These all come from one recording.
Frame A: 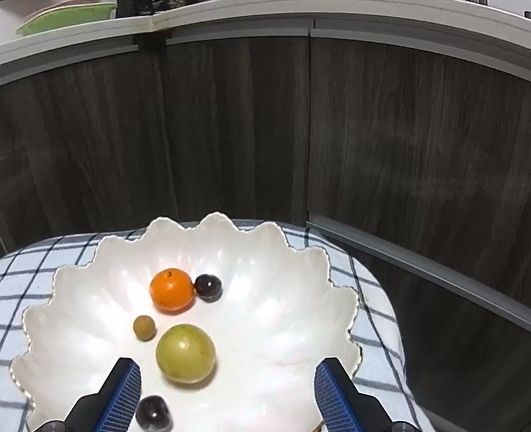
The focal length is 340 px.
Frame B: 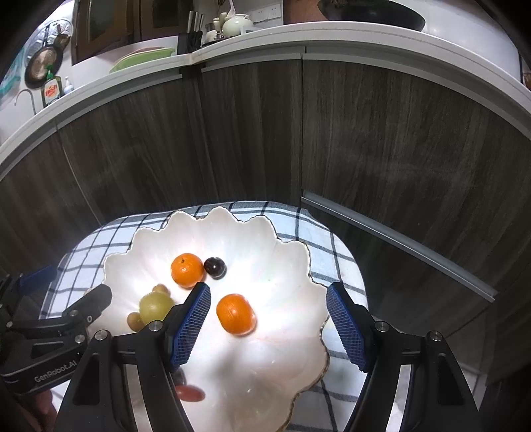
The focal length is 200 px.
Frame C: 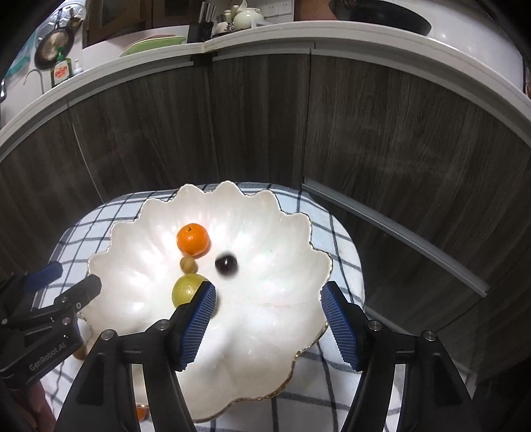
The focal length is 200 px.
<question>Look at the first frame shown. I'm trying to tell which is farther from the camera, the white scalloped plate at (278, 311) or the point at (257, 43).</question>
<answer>the point at (257, 43)</answer>
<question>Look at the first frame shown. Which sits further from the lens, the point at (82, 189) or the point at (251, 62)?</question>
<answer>the point at (82, 189)</answer>
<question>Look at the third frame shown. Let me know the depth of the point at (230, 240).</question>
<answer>about 0.281 m</answer>
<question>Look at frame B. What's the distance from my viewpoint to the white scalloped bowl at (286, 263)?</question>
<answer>about 0.226 m</answer>
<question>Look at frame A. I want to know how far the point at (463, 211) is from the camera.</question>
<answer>about 0.426 m</answer>
